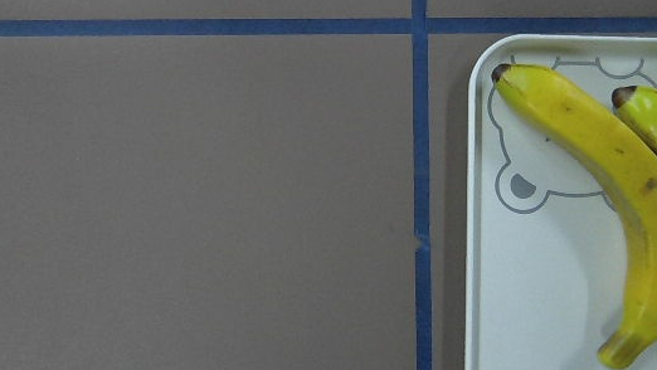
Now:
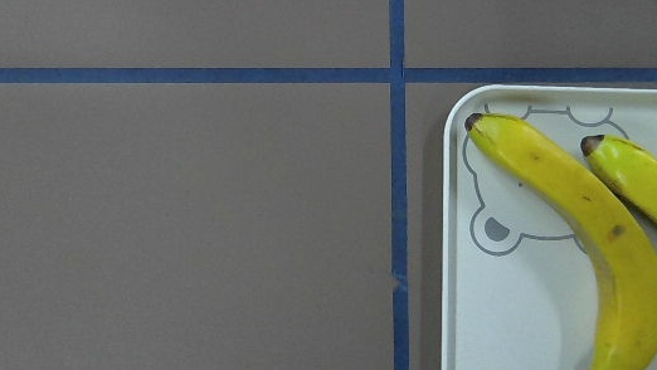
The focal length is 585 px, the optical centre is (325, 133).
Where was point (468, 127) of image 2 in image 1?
[495, 78]
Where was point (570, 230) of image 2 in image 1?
[599, 187]
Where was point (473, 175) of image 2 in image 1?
[499, 130]
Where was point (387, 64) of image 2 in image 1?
[408, 15]
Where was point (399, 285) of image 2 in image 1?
[421, 245]
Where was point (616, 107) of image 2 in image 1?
[646, 58]
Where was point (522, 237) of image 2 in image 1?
[549, 194]
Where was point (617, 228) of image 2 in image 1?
[650, 181]
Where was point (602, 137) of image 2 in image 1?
[634, 88]
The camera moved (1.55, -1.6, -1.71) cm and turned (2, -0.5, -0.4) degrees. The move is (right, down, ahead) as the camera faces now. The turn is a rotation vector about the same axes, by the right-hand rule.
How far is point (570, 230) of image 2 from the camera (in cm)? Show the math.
Same point in image 1: (599, 187)
Lens distortion: small
Without the rotation = (599, 187) rotated by (-2, 0.5, 0.4) degrees = (606, 210)
Shift in x = 606 − 570 = 36 px
Pixels from centre = 606 − 325 = 281 px
Depth = (focal length × move right − pixels from centre × move ahead) / shift = (585 × 1.55 − 281 × (-1.71)) / 36 = (906.75 − (-480.51)) / 36 = 1387.26 / 36 = 38.5 cm
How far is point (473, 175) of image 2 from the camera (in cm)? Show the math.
Same point in image 1: (499, 130)
Lens distortion: small
Without the rotation = (499, 130) rotated by (-2, 0.5, 0.4) degrees = (505, 152)
Shift in x = 505 − 473 = 32 px
Pixels from centre = 505 − 325 = 180 px
Depth = (focal length × move right − pixels from centre × move ahead) / shift = (585 × 1.55 − 180 × (-1.71)) / 32 = (906.75 − (-307.8)) / 32 = 1214.55 / 32 = 38.0 cm
